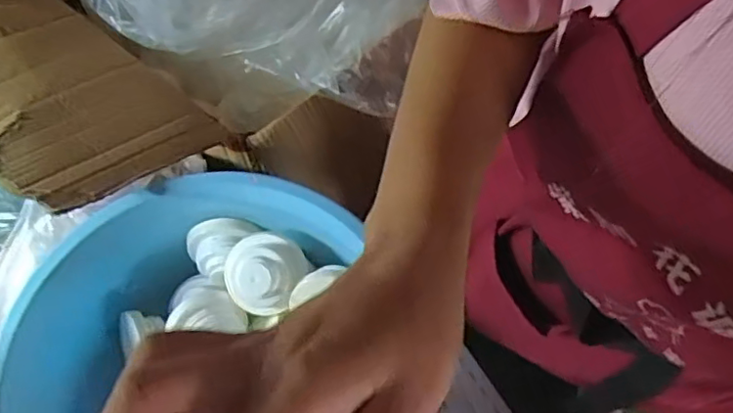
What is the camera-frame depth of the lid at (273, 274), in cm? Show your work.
Edges: (288, 238), (244, 310)
Physical size across the line of sight ≈ 8.1 cm
Size in pixels = √((288 − 244)² + (310 − 238)²) = 84 px
Focal length ≈ 620 px
Depth = focal length × physical size / size in pixels = 620 × 8.1 / 84 = 59.8 cm
